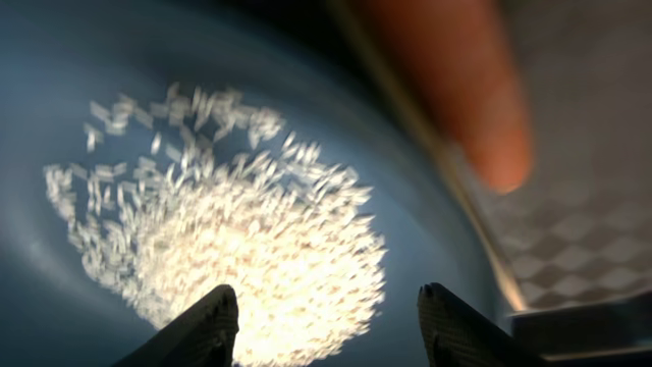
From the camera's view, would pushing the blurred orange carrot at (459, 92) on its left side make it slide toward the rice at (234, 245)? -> no
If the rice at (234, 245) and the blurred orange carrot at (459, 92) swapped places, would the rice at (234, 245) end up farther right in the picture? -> yes
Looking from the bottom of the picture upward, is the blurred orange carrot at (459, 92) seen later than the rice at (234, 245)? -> yes
